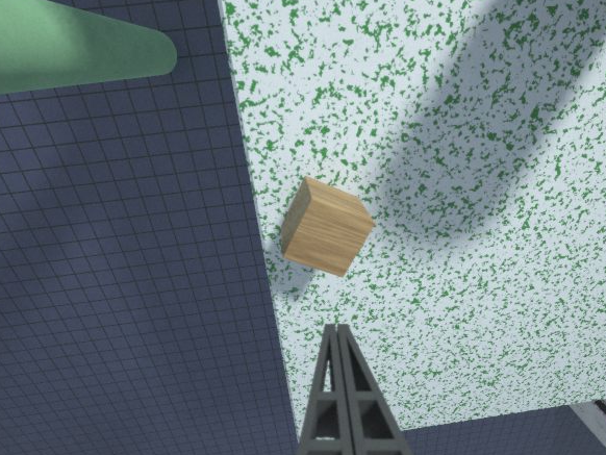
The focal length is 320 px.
Comparing how far the surface at x=199, y=370 and the surface at x=402, y=296 are from the camera, the nearer is the surface at x=402, y=296.
When the cube at x=325, y=227 and the surface at x=261, y=196 are compared by camera distance, the farther is the surface at x=261, y=196.
The camera is separated from the surface at x=585, y=196 by 20.4 cm.
